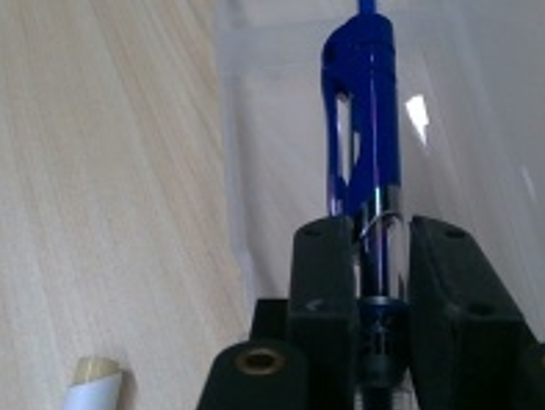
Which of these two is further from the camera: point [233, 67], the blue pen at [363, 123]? Point [233, 67]
